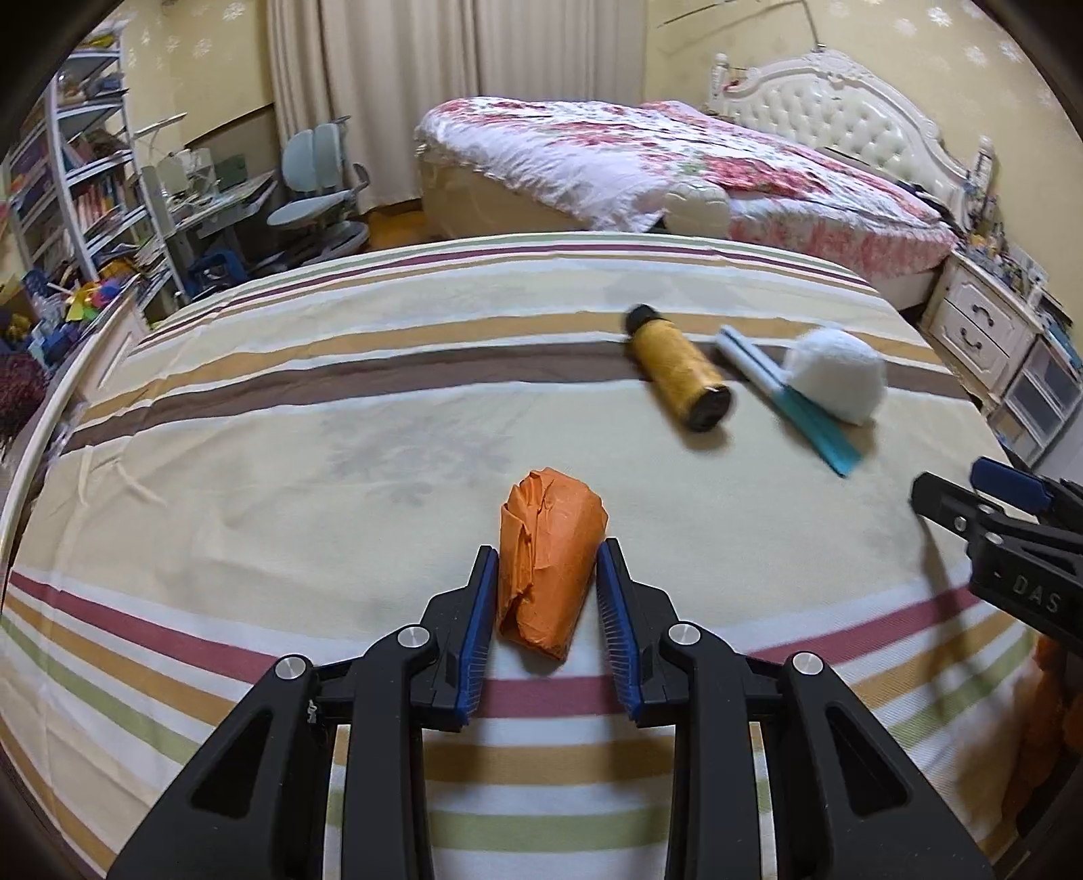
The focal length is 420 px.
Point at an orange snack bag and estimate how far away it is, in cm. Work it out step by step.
Position in the image: (554, 520)
Opposite edges: (515, 639), (567, 475)
Apparent span = sqrt((567 - 515)^2 + (639 - 475)^2) = 172 px
Real span: about 5.0 cm
Depth = focal length * real span / apparent span = 420 * 5.0 / 172 = 12.2 cm
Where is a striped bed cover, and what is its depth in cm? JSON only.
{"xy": [306, 453], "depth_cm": 15.8}
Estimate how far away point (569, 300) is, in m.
0.227
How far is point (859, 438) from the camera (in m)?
0.157
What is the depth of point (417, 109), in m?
1.733
